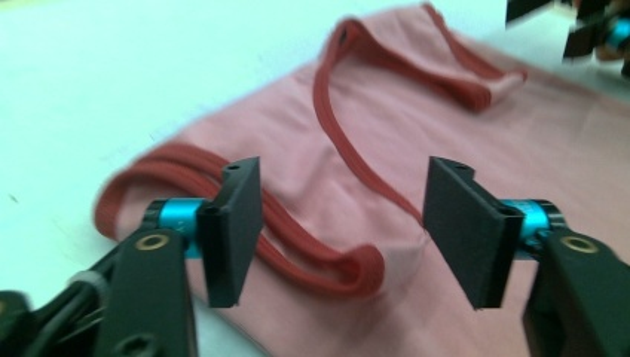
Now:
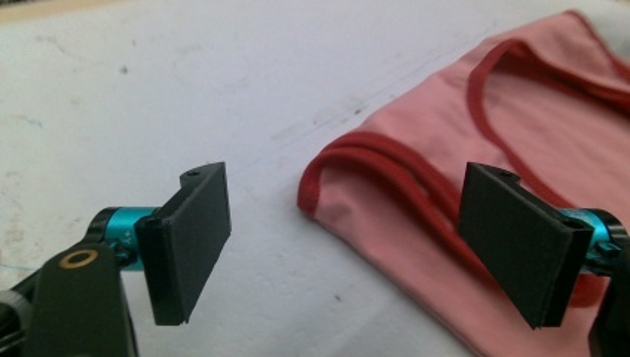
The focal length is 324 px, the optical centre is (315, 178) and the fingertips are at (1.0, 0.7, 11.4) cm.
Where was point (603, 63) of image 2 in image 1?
[445, 49]
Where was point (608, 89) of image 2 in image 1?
[445, 72]
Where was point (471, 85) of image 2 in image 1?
[317, 78]
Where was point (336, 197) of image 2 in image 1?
[136, 217]
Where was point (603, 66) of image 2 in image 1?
[445, 52]
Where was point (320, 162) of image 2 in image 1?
[121, 181]
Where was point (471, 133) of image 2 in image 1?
[311, 127]
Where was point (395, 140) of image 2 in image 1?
[203, 148]
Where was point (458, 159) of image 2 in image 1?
[279, 159]
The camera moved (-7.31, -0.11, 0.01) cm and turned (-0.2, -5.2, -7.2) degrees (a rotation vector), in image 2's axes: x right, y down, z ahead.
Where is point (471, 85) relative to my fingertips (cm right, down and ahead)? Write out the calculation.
Match in image 1: (317, 78)
Lens distortion: small
With the camera's turn undone = (317, 78) rotated by (0.2, 5.2, 7.2) degrees = (359, 79)
Parallax in x = 359 - 471 = -112 px
Pixels from centre = 359 - 315 = 44 px
Depth = (focal length * move right - pixels from centre * move ahead) / parallax = (324 * (-7.31) - 44 * 0.01) / (-112) = (-2368.44 - 0.44) / (-112) = -2368.88 / (-112) = 21.2 cm
Right of the camera = (x - centre x) * depth / focal length = (471 - 315) * 21.2 / 324 = 10.2 cm
Down from the camera = (y - centre y) * depth / focal length = (85 - 178) * 21.2 / 324 = -6.1 cm
From the fingertips = (right, down, depth) - fingertips = (10.2, -6.1, 21.2) - (1.0, 0.7, 11.4) = (9.2, -6.8, 9.8) cm
Between the fingers? no
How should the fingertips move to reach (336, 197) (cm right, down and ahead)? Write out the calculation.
Match in image 1: (136, 217)
Lens distortion: small
With the camera's turn undone = (136, 217) rotated by (0.2, 5.2, 7.2) degrees = (169, 194)
Parallax in x = 169 - 336 = -167 px
Pixels from centre = 169 - 315 = -146 px
Depth = (focal length * move right - pixels from centre * move ahead) / parallax = (324 * (-7.31) - (-146) * 0.01) / (-167) = (-2368.44 - (-1.46)) / (-167) = -2366.98 / (-167) = 14.2 cm
Right of the camera = (x - centre x) * depth / focal length = (336 - 315) * 14.2 / 324 = 0.9 cm
Down from the camera = (y - centre y) * depth / focal length = (197 - 178) * 14.2 / 324 = 0.8 cm
From the fingertips = (right, down, depth) - fingertips = (0.9, 0.8, 14.2) - (1.0, 0.7, 11.4) = (-0.1, 0.1, 2.8) cm
Between the fingers? no
